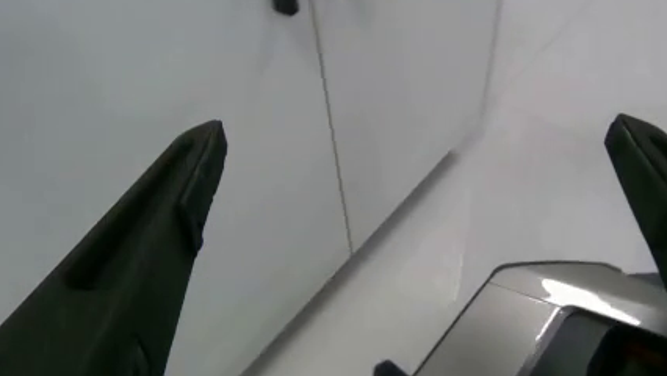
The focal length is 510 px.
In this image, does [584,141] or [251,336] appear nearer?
[251,336]

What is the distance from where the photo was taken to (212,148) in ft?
0.406

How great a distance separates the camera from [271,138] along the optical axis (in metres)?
0.551

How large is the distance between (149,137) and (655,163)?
396 mm

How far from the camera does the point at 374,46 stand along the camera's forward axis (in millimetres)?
615

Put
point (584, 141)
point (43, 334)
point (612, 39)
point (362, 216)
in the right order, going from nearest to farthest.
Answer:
point (43, 334)
point (362, 216)
point (584, 141)
point (612, 39)

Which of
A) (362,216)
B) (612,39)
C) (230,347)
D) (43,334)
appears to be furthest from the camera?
(612,39)

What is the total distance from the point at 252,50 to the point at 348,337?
54.4 centimetres

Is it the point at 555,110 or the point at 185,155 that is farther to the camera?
the point at 555,110

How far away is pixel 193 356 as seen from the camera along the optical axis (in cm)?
63.1

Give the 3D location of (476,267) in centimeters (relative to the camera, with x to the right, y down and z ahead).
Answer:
(25.7, 14.2, 91.2)

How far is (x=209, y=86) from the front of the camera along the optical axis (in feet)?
1.489

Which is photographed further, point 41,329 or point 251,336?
point 251,336

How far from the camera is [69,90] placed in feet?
1.200

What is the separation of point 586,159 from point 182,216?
107.5 centimetres

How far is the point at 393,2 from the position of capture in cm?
60.1

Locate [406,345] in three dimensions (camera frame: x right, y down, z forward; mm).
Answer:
(119, 257, 844)

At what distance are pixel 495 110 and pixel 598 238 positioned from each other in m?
0.366

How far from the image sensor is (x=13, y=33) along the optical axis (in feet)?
1.062

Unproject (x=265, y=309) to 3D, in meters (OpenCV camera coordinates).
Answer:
(-0.091, 0.162, 0.709)

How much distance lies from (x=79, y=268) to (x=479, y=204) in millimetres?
956

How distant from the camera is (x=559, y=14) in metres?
1.314

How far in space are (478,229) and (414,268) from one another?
14.8 centimetres
